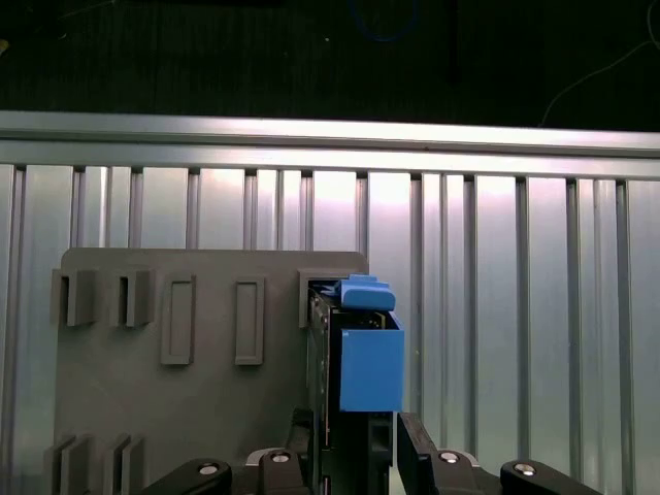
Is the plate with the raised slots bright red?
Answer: No, that plate is grey.
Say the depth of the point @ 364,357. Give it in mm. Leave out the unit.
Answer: 130
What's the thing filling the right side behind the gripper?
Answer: Ribbed silver metal surface
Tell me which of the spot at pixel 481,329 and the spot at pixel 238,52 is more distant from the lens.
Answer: spot at pixel 238,52
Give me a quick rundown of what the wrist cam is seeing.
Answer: A black gripper comes in from the bottom edge, with a black part with blue pieces on it standing between its fingers. Behind it on the left is a grey plate with raised slots and brackets, set against a ribbed silver metal surface. The top of the view is mostly dark.
